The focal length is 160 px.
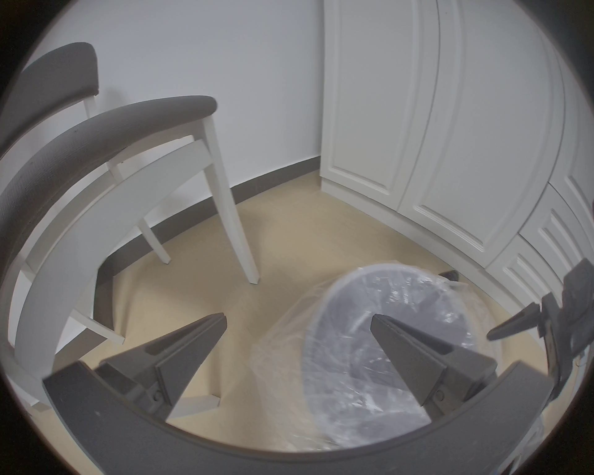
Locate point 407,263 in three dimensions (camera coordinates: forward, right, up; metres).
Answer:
(0.484, 0.386, -0.087)

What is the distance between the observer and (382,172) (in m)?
0.511

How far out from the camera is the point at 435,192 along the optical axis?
39.7 centimetres

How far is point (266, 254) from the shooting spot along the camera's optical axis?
530mm

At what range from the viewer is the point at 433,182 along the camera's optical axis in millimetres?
388

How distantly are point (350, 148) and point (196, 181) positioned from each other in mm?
624

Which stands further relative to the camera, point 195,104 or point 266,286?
point 266,286

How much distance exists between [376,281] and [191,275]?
1.746 ft

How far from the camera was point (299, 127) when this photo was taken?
742 mm

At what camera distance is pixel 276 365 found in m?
0.300

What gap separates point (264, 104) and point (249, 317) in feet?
2.608

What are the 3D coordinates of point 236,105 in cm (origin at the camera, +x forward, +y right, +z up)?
(48.8, -23.1, 51.7)

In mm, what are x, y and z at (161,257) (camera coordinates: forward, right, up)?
(475, -493, -72)

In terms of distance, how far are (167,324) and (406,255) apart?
80.9cm

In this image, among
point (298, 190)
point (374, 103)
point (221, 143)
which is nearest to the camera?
point (374, 103)

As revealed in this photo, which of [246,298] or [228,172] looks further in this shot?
[228,172]

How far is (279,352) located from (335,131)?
2.496 feet

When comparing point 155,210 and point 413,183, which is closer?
point 413,183

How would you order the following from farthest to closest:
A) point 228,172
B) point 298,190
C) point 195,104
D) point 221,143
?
1. point 298,190
2. point 228,172
3. point 221,143
4. point 195,104

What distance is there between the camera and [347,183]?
65.5 centimetres

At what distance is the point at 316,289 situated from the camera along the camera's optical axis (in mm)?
434

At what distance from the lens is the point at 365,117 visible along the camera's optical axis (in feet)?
1.447
